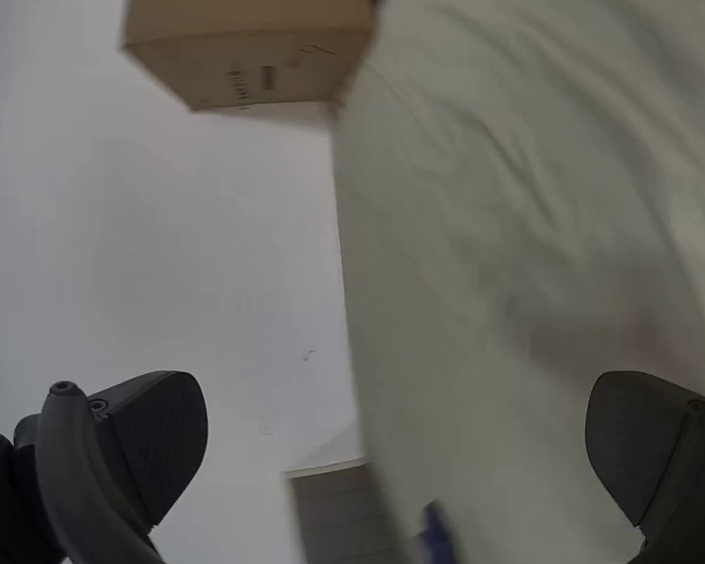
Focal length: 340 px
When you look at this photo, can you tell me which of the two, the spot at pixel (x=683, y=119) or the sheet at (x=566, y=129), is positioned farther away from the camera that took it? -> The sheet at (x=566, y=129)
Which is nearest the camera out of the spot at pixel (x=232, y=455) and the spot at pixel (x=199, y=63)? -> The spot at pixel (x=199, y=63)
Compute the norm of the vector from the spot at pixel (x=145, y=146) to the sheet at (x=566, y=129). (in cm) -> 123.5 centimeters
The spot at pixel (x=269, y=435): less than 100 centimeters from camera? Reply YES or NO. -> NO
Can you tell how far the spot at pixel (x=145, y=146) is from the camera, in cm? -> 98.9 centimeters
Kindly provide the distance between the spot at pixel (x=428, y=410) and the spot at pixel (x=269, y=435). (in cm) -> 101.7 centimeters
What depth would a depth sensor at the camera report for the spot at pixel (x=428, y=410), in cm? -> 57.6 centimeters
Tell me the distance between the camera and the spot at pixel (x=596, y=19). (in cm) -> 11.9 centimeters
